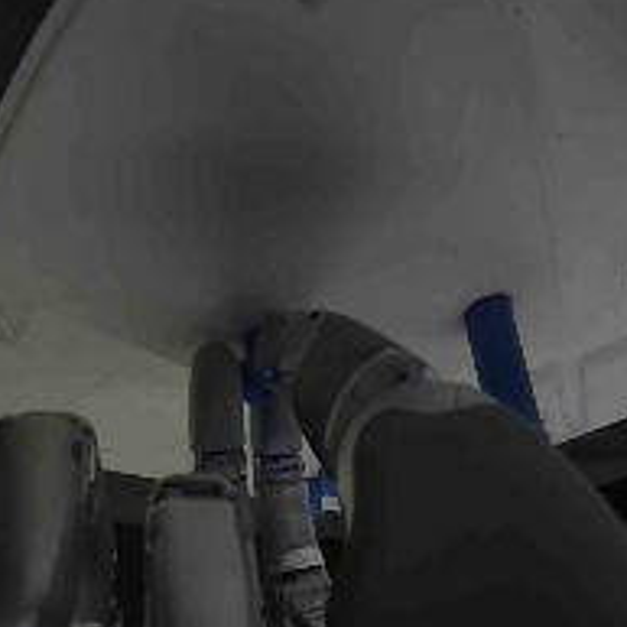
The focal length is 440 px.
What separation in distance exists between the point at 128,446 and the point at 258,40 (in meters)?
0.163

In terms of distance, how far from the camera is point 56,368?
13.4cm

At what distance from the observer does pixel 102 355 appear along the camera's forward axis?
0.447ft

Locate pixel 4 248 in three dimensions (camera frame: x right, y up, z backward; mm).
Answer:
(-61, 14, -78)

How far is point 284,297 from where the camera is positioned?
0.114 metres

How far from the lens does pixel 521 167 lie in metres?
0.093

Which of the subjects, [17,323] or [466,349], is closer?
[17,323]

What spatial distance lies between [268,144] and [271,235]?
0.020 metres

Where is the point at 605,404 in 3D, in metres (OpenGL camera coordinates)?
(0.194, -0.037, -0.250)

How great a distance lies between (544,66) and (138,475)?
22.3 centimetres

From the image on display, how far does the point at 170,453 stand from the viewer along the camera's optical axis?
0.206 meters

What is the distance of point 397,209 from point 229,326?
0.164 feet

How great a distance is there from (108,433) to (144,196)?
0.124 metres

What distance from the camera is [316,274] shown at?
110mm

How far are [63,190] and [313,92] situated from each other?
1.77 inches

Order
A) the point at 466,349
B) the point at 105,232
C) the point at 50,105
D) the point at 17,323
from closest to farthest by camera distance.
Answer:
the point at 50,105
the point at 105,232
the point at 17,323
the point at 466,349

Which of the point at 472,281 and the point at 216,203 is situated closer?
the point at 216,203

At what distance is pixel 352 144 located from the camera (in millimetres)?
84

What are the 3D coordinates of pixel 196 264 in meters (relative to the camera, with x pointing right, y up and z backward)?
(-0.026, 0.009, -0.098)

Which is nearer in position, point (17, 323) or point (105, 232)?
point (105, 232)

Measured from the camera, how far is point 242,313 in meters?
0.115

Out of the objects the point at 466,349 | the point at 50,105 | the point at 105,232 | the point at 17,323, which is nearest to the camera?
the point at 50,105

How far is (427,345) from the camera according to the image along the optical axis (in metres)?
0.148
